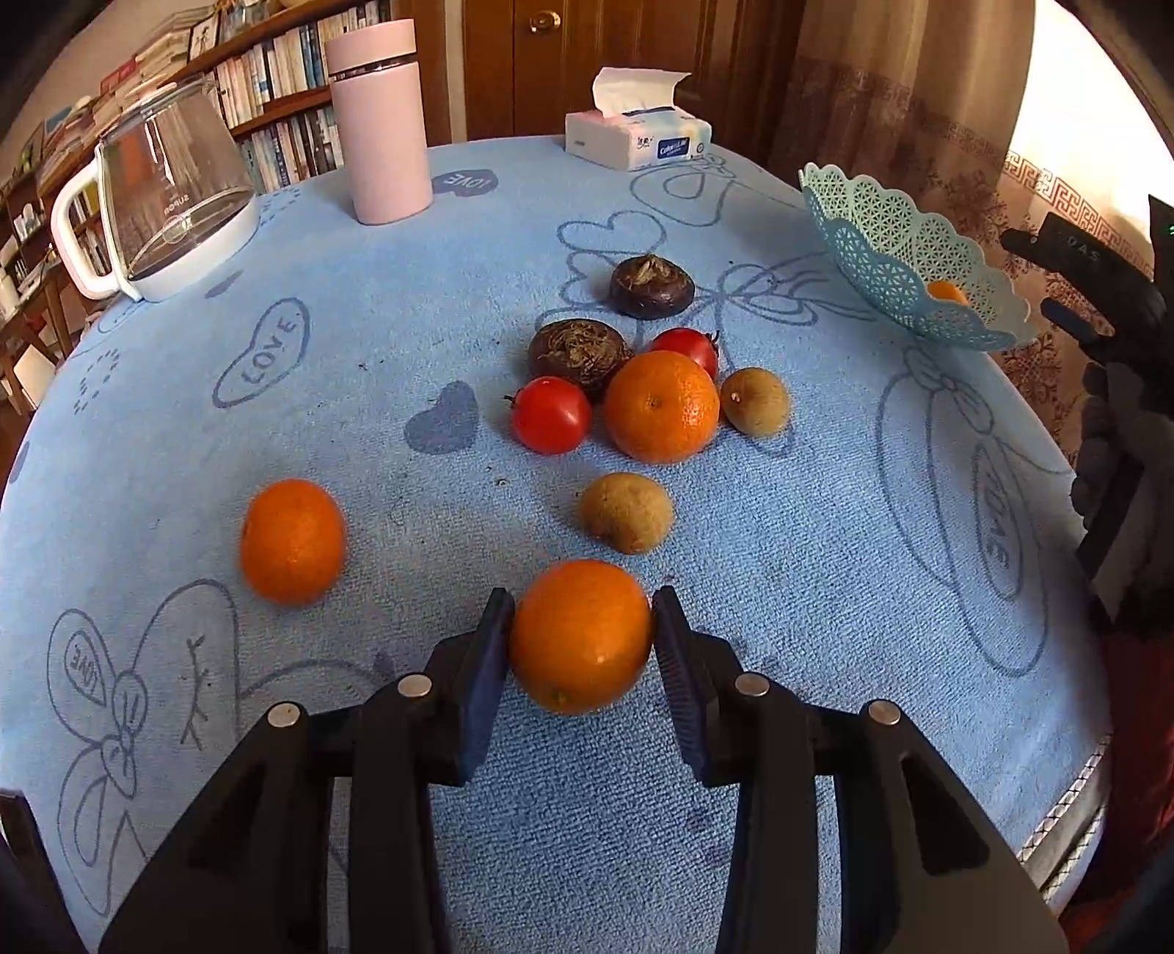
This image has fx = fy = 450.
1. At what distance from the camera does the white tissue pack appear?
Approximately 31.1 centimeters.
2. gripper aperture needed for the large round orange seen at (580, 637)?
Approximately 3.5 centimeters.
